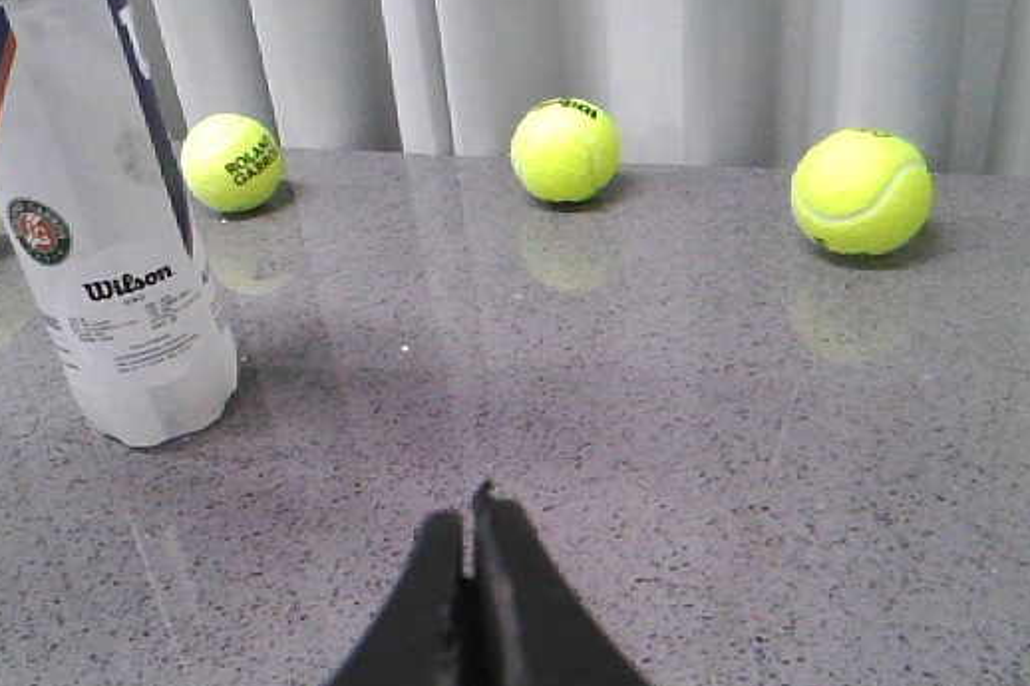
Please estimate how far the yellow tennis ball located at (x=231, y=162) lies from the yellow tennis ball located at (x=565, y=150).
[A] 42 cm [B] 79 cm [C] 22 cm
[C]
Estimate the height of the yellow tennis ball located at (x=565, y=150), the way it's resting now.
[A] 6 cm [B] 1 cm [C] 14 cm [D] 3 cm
[A]
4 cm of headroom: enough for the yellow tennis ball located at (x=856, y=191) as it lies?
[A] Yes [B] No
[B]
